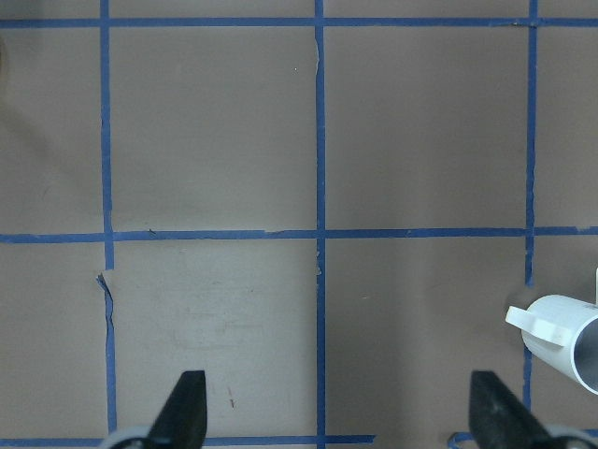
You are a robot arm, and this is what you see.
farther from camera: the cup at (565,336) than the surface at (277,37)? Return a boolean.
False
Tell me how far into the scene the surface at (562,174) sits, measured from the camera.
Approximately 49.3 cm
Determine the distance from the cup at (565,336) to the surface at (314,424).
Approximately 28.1 cm
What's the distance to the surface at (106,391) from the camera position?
Approximately 49.1 cm
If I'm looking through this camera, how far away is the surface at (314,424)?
Approximately 49.7 cm
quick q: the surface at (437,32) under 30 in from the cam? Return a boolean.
True
